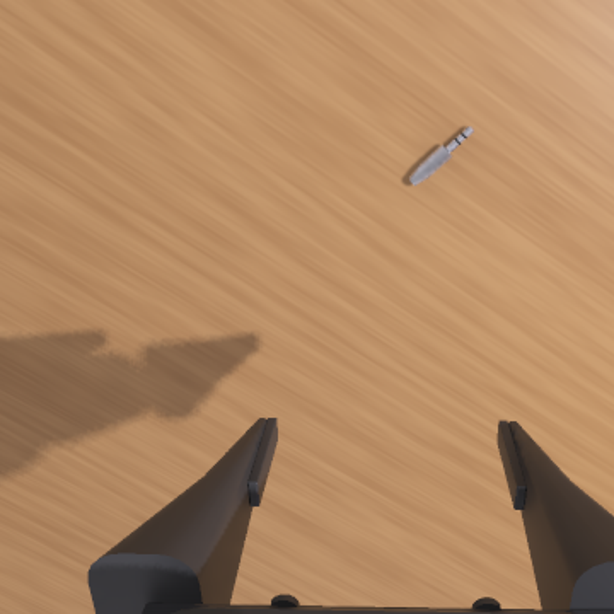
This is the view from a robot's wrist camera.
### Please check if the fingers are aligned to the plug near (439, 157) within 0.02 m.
no

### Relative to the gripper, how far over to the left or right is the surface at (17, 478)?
Probably 21.7 cm to the left.

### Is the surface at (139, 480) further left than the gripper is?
yes

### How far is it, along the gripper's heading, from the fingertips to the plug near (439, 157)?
Estimated 12.9 cm.

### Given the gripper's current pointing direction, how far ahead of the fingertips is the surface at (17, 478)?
14.5 cm forward.

